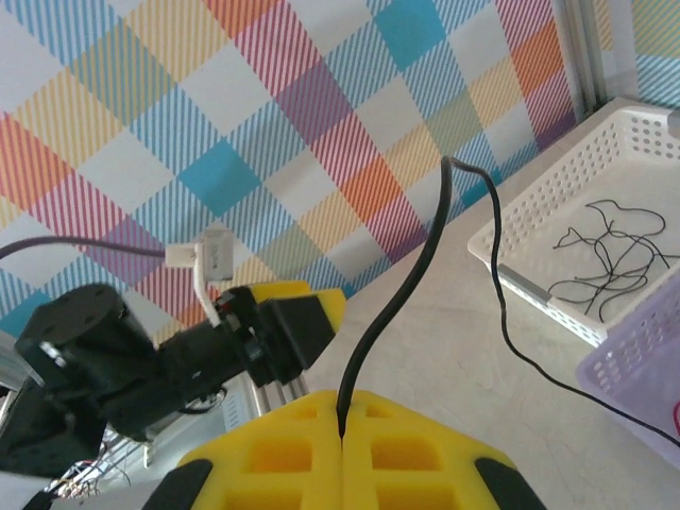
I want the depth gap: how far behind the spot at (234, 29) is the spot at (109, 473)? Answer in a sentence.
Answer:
Compared with the spot at (234, 29), the spot at (109, 473) is farther from the lens by 10.2 inches.
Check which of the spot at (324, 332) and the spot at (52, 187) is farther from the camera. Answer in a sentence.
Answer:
Of the pair the spot at (324, 332) and the spot at (52, 187), the one farther out is the spot at (52, 187).
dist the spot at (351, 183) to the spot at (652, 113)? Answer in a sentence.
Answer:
The straight-line distance between the spot at (351, 183) and the spot at (652, 113) is 16.3 inches.
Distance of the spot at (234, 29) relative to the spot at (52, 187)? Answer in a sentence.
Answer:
The estimated distance from the spot at (234, 29) to the spot at (52, 187) is 12.2 inches.
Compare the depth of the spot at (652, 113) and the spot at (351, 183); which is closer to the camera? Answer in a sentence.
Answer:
Weighing the spot at (652, 113) against the spot at (351, 183) for camera distance, the nearer is the spot at (652, 113).
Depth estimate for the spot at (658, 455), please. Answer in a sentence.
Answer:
Judging by eye, the spot at (658, 455) is 15.0 inches from the camera.
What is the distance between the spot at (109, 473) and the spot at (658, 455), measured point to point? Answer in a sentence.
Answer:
The spot at (109, 473) and the spot at (658, 455) sit about 33.5 inches from each other.
